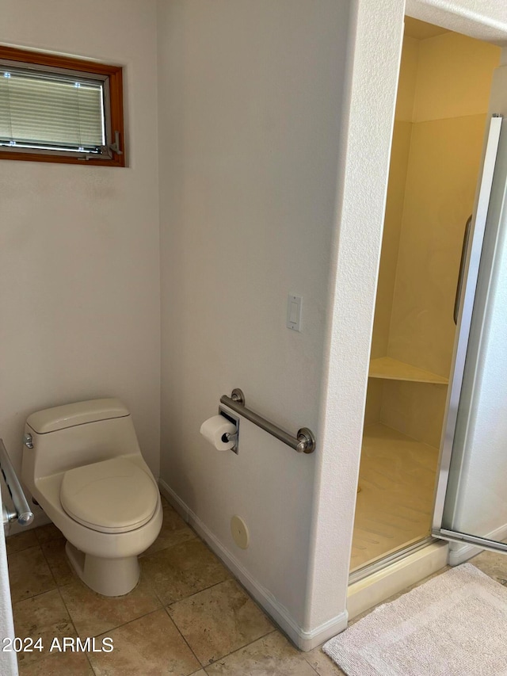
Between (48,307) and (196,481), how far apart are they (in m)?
1.04

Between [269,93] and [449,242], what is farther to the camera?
[449,242]

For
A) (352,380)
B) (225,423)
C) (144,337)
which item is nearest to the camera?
(352,380)

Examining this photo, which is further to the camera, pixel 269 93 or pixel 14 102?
pixel 14 102

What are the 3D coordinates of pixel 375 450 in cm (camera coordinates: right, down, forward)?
(76, 70, 329)

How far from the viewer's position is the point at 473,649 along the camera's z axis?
1.90 m

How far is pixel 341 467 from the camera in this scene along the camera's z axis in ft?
5.73

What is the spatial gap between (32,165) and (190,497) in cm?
164

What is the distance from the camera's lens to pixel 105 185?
2.34 meters

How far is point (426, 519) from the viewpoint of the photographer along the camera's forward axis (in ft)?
8.47

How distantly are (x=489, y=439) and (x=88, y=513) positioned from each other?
5.52 feet

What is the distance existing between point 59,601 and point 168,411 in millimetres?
958

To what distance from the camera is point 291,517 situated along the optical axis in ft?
6.07

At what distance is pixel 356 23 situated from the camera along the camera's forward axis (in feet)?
4.50

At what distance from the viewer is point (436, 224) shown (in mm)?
3109

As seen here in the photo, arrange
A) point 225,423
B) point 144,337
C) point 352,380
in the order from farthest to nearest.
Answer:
point 144,337 > point 225,423 > point 352,380

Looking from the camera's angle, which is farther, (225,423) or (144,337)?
(144,337)

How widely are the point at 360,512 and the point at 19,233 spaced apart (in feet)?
6.66

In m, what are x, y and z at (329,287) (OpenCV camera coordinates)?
(0.22, -0.15, 1.55)

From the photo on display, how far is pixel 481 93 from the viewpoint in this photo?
110 inches

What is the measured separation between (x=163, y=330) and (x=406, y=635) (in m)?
1.66

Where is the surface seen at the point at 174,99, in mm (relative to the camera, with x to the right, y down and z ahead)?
(-336, -1016, 2246)

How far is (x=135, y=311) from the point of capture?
2.55 m
